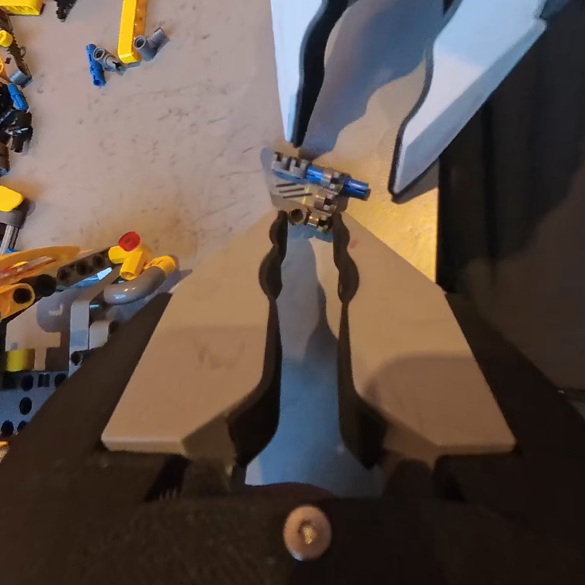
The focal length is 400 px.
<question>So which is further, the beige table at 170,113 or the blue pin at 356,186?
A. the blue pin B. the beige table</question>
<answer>B</answer>
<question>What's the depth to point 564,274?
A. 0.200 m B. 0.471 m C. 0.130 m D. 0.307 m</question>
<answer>A</answer>
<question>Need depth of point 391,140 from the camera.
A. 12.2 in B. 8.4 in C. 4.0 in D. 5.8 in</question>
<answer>D</answer>
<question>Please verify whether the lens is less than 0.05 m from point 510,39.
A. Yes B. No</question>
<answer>B</answer>
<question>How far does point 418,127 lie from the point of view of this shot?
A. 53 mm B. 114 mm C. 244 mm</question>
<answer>B</answer>
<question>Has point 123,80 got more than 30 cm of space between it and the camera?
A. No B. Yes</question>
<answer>A</answer>
